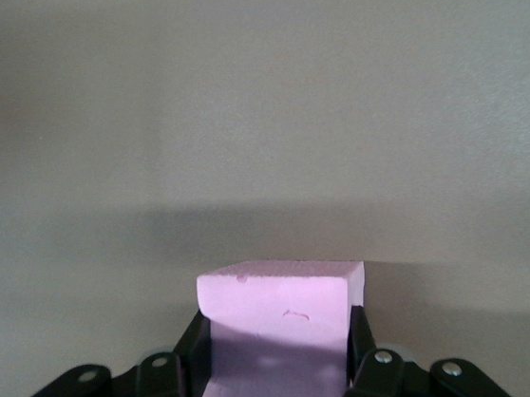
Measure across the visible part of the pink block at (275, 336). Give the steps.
Actual size ≈ 5.0 cm
Opposite edges: (211, 336), (346, 337)
Size in pixels = √((346 − 211)² + (337 − 336)²) = 135 px
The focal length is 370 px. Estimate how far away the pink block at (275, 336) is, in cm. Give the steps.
Distance = focal length × actual size / size in pixels = 370 × 5.0 / 135 = 13.7 cm
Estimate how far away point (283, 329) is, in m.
0.130
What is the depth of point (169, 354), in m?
0.116
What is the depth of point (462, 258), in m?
0.173
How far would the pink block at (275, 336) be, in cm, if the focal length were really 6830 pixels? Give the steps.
Distance = focal length × actual size / size in pixels = 6830 × 5.0 / 135 = 253.0 cm
